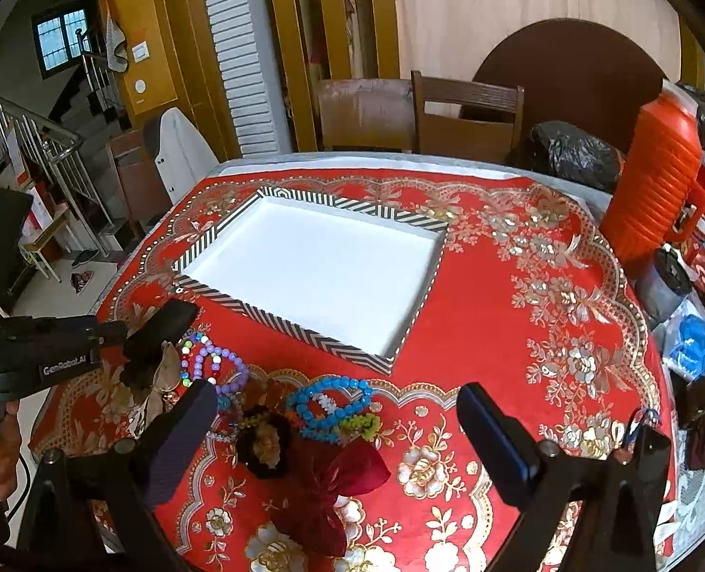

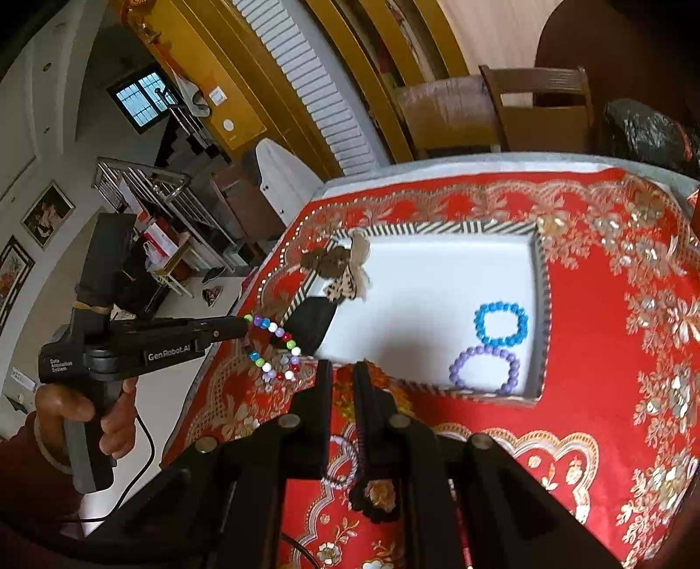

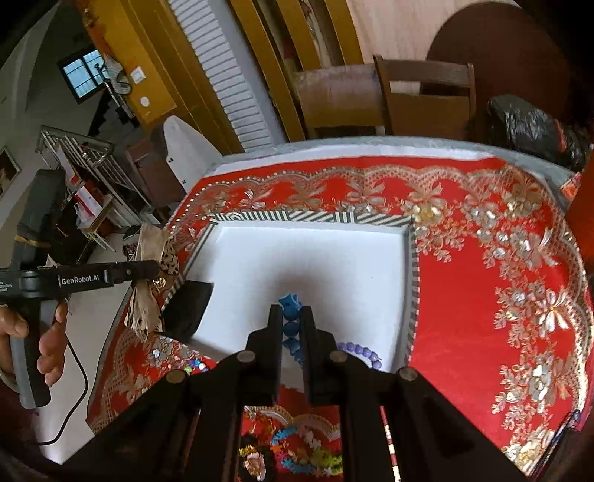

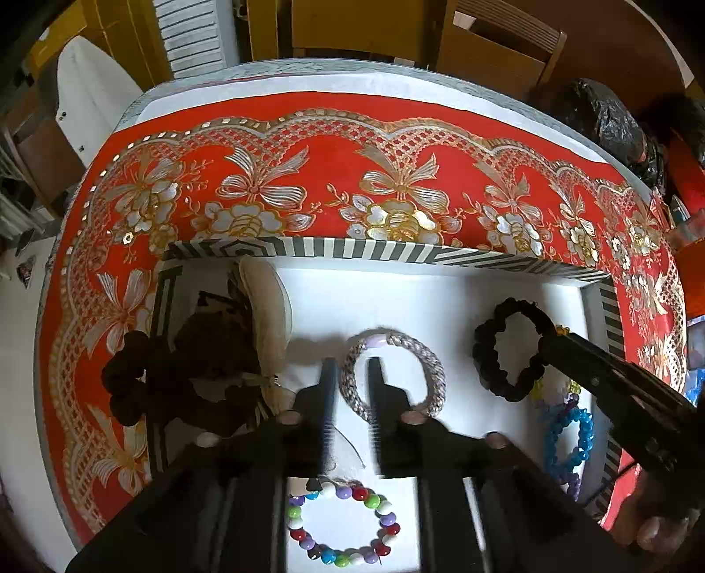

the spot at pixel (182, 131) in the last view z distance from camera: 191 mm
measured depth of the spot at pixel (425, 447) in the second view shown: 66 mm
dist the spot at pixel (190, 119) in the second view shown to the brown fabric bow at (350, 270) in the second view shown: 3944 mm
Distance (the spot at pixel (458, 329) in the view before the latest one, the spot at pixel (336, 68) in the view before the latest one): 918 mm
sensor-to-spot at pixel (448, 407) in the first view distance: 261 mm
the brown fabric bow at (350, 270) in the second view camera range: 386 mm
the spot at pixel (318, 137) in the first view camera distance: 1112 mm
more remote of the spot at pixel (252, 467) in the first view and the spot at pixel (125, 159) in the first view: the spot at pixel (125, 159) in the first view
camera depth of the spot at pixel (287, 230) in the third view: 361 mm
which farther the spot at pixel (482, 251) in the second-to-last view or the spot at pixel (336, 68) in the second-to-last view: the spot at pixel (336, 68) in the second-to-last view
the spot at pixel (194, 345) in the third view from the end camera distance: 156 mm
